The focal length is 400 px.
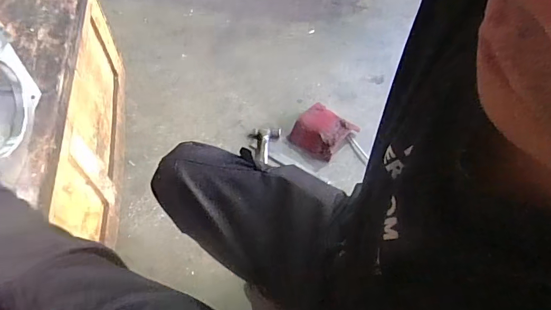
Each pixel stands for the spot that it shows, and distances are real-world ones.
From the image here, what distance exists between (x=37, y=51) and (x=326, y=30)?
1.121 meters

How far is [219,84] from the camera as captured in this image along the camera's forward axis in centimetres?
140.2

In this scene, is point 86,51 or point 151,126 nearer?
point 86,51

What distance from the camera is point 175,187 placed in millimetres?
662

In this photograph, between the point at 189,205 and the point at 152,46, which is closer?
the point at 189,205

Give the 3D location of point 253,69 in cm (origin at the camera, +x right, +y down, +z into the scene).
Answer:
(-8.2, -31.3, 146.2)

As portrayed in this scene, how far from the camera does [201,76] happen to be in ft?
4.674

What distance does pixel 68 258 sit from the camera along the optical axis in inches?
9.83

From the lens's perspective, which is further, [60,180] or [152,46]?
[152,46]

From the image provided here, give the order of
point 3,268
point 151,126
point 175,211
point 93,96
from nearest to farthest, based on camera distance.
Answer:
point 3,268, point 175,211, point 93,96, point 151,126

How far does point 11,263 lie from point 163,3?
5.373ft

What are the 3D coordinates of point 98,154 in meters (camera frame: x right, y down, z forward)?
(-0.449, -0.002, 1.014)

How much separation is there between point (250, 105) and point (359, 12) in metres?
0.664

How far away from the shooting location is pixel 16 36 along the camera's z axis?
2.355 feet

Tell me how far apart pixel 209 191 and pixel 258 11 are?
48.66 inches

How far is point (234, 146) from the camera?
1.226 m

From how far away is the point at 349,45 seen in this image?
1522 millimetres

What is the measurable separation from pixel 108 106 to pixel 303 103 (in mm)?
604

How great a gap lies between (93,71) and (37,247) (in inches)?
38.19

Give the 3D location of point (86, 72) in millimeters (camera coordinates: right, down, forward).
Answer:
(-503, -220, 1062)

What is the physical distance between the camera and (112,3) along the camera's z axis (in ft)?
5.350

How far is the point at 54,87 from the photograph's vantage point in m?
0.649

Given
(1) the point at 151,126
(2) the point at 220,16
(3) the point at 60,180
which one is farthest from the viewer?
(2) the point at 220,16
